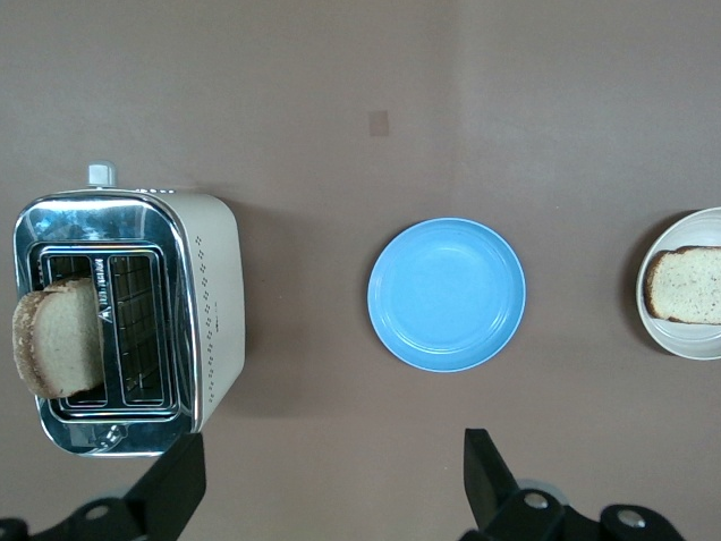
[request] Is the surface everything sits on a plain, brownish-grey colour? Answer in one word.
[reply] Yes
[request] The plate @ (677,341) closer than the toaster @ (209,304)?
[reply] No
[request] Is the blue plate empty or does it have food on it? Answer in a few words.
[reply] It's empty
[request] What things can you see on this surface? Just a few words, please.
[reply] Toaster, two plates, bread slices
